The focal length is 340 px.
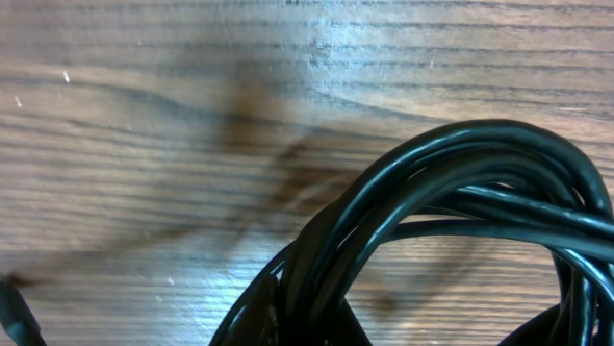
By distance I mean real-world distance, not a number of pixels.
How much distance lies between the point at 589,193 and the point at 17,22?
0.186 m

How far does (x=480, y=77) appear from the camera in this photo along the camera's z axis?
137mm

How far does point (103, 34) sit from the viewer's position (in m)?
0.118

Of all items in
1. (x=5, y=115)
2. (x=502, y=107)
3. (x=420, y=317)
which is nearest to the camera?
(x=5, y=115)

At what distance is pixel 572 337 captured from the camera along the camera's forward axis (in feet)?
0.350

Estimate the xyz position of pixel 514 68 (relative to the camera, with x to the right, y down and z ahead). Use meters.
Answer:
(0.085, -0.043, 0.138)

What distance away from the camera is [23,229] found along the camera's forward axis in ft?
0.430

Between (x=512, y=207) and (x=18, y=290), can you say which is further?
(x=18, y=290)

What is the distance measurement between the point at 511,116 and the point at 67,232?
189 mm

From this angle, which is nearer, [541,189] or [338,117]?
[541,189]

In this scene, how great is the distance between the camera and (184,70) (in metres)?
0.124

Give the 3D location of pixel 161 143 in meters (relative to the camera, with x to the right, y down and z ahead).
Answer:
(-0.056, -0.011, 0.129)

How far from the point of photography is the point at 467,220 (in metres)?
0.094

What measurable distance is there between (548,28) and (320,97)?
0.317 feet

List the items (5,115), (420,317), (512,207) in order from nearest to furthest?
(512,207)
(5,115)
(420,317)

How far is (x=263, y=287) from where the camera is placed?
0.274 feet

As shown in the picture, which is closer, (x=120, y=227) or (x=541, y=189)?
(x=541, y=189)

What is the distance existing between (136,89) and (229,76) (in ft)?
0.112

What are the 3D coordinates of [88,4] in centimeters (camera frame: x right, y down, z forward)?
(-7.5, -5.8, 11.5)

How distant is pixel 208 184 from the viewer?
135mm

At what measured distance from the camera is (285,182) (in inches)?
5.44

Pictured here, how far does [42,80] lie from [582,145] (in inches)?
8.67
